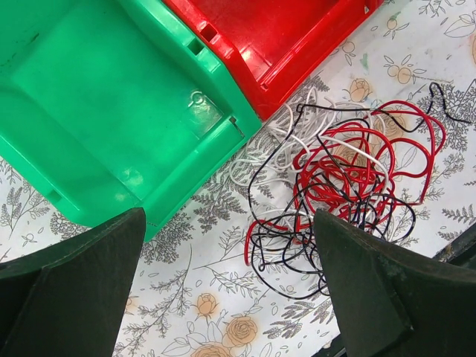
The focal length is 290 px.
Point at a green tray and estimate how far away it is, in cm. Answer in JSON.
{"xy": [123, 113], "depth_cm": 23.0}
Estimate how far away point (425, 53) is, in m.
0.234
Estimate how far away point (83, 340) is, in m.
0.089
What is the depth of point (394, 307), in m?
0.076
